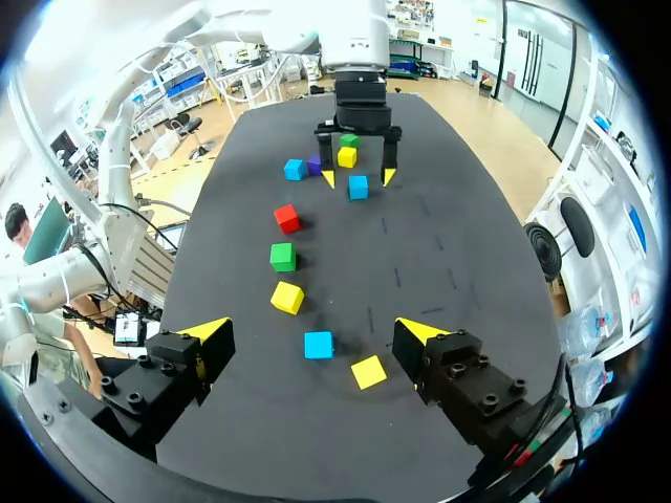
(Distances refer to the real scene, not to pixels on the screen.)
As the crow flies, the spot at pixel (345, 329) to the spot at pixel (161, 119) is 205.0 inches.
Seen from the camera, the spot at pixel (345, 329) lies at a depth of 10.4 inches.
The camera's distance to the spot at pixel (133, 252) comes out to 18.3 inches.
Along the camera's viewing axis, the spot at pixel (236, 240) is 14.3 inches out.
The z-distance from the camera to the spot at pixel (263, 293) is 12.0 inches.
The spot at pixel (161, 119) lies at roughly 125.3 inches from the camera.
